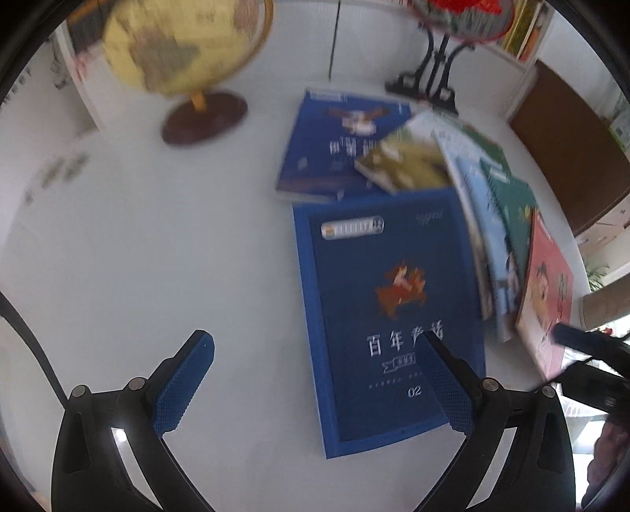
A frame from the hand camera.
dark blue book in view: Yes
estimated depth of pixel (252, 109): 311 millimeters
